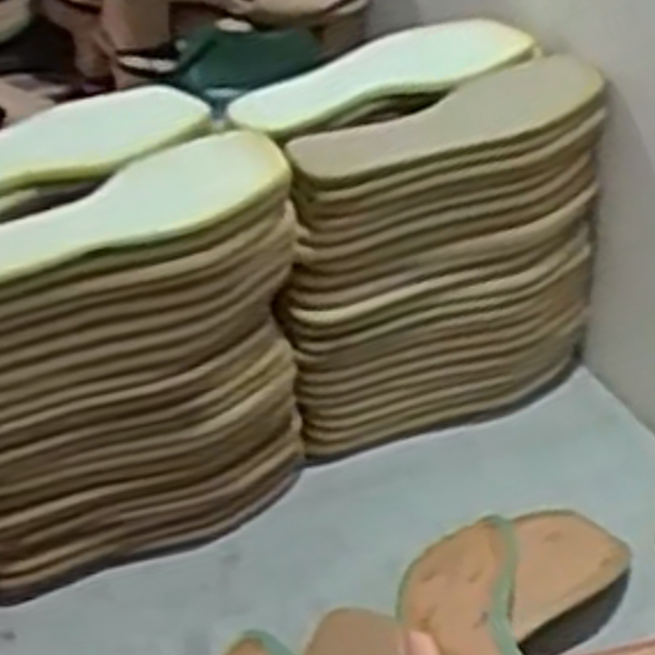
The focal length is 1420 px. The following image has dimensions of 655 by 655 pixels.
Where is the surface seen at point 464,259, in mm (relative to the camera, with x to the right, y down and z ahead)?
(97, -48, 1011)

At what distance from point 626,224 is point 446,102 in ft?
0.547

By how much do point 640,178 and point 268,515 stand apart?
1.214 ft

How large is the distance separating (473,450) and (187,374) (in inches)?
10.71

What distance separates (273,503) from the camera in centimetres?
101.3

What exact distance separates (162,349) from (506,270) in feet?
0.919

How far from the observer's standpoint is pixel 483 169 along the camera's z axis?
0.981m

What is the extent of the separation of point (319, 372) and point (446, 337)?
0.348 ft

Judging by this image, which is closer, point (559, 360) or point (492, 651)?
point (492, 651)

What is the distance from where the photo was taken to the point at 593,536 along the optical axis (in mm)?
938

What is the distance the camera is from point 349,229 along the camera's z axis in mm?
955

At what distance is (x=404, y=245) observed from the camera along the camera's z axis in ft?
3.228

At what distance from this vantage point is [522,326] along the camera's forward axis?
1065 mm

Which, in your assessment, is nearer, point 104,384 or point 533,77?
point 104,384

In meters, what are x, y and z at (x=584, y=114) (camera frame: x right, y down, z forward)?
(0.183, -0.150, 1.020)

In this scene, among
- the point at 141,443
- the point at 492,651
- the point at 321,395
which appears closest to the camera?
the point at 492,651

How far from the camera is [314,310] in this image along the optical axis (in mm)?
964

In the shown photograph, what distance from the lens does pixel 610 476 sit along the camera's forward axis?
107.7 centimetres

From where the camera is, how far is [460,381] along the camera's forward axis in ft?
3.509

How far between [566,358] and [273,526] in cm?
28.3

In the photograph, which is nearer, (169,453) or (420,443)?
(169,453)

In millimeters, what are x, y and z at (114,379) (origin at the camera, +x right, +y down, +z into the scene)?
(-131, 32, 880)

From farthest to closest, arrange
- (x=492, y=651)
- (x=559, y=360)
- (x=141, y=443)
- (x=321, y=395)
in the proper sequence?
(x=559, y=360), (x=321, y=395), (x=141, y=443), (x=492, y=651)
